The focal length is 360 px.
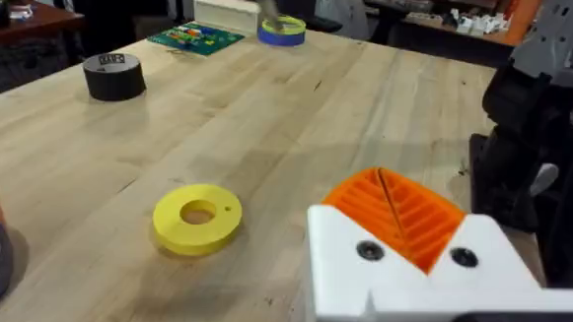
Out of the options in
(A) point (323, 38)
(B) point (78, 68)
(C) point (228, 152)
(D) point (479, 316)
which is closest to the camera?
(D) point (479, 316)

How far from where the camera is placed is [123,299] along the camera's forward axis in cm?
30.1

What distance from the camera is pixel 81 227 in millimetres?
360

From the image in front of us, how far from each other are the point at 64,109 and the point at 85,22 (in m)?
0.886

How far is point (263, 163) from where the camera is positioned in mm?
470

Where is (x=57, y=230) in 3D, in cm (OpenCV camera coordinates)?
(-22.4, 6.8, 35.4)

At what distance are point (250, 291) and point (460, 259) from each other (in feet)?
0.774

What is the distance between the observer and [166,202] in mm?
375

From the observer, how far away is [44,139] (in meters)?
0.475

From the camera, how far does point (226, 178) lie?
0.439m

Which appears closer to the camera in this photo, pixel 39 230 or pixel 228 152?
pixel 39 230

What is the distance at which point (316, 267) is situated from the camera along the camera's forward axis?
0.350 ft

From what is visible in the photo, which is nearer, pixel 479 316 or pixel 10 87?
pixel 479 316

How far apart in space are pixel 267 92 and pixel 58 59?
2802 mm

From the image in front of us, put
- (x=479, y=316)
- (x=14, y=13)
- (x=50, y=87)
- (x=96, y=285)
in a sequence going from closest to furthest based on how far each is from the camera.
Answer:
(x=479, y=316), (x=96, y=285), (x=50, y=87), (x=14, y=13)

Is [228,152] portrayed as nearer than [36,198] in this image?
No

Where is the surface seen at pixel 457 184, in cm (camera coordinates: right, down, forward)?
(22.5, 3.1, 47.0)

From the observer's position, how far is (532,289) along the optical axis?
102 millimetres

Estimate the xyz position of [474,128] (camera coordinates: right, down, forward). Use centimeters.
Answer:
(31.6, -5.5, 59.8)

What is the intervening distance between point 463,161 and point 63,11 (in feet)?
4.512

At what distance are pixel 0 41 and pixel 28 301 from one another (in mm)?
1065

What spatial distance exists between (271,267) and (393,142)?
0.973ft

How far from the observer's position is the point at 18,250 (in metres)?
0.332
